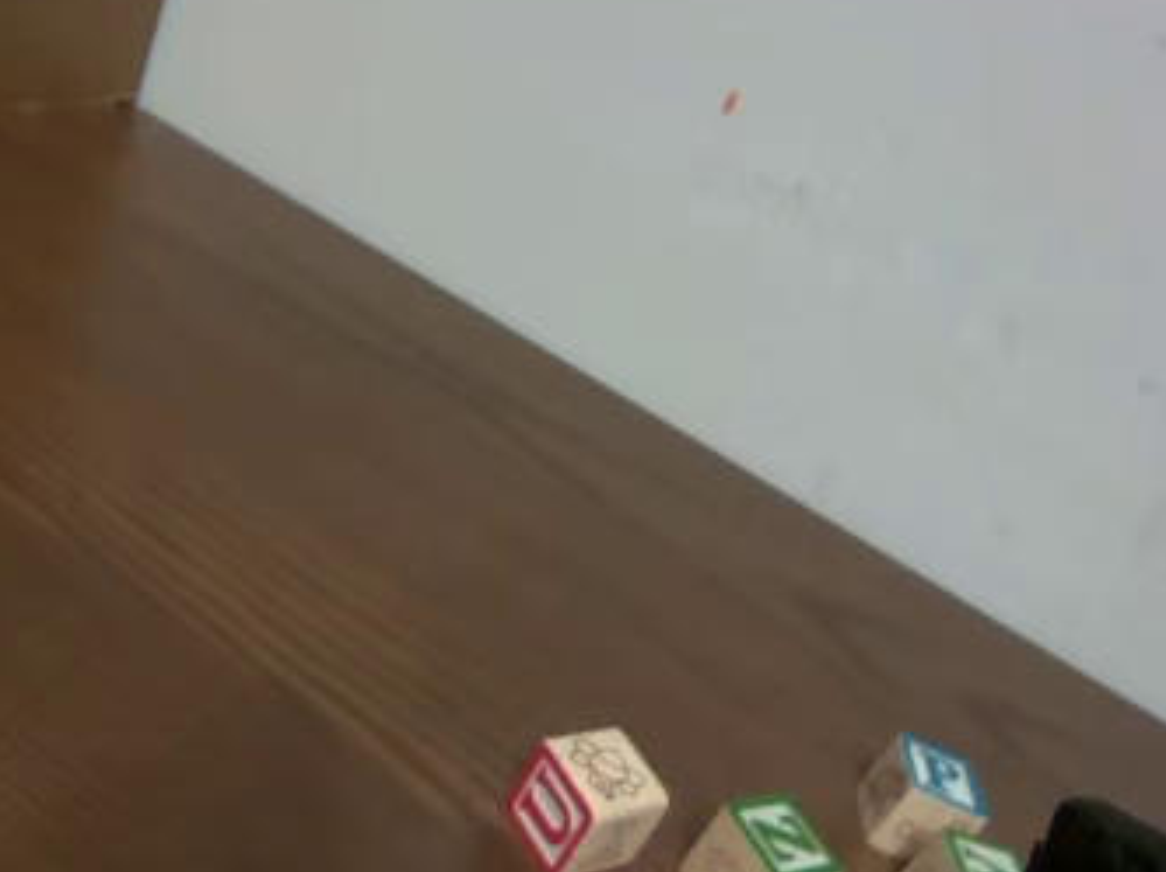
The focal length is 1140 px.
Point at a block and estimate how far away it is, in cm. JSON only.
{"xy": [586, 803], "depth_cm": 31.7}
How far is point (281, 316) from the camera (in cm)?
56.1
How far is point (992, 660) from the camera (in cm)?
55.6
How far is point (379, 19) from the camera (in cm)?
64.4
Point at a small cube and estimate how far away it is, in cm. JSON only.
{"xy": [758, 863], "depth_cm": 32.7}
